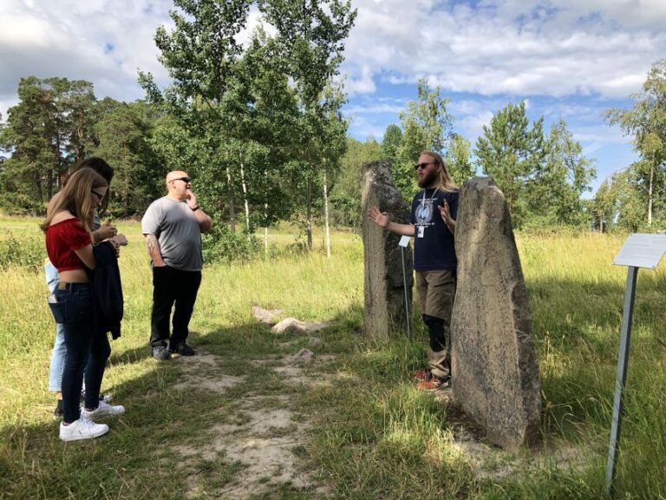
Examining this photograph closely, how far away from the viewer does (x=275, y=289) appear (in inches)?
345

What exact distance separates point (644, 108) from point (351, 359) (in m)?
21.7

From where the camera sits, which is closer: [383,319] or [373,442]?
[373,442]

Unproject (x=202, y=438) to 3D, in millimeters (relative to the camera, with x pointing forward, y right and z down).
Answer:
(3166, -982, 1419)

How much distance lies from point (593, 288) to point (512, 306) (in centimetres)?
545

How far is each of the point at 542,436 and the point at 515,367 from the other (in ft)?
1.73

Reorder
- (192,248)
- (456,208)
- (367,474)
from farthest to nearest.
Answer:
(192,248)
(456,208)
(367,474)

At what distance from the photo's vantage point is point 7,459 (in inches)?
108

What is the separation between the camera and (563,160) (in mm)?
32406

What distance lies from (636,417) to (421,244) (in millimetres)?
2024

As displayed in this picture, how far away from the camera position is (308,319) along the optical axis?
7102 mm

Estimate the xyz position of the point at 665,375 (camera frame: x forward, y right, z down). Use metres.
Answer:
(3.08, 2.43, 0.92)

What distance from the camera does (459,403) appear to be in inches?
137

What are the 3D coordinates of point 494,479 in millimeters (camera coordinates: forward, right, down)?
(2475, 951, 1349)

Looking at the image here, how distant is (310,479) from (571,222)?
3206 centimetres

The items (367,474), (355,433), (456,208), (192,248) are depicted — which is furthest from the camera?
(192,248)

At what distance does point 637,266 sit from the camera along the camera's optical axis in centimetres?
215

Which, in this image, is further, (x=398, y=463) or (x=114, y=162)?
(x=114, y=162)

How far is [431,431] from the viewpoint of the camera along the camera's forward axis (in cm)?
299

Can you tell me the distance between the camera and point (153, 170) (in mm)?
38000

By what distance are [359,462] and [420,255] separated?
76.8 inches

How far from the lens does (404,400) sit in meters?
3.35

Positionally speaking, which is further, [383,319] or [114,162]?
[114,162]
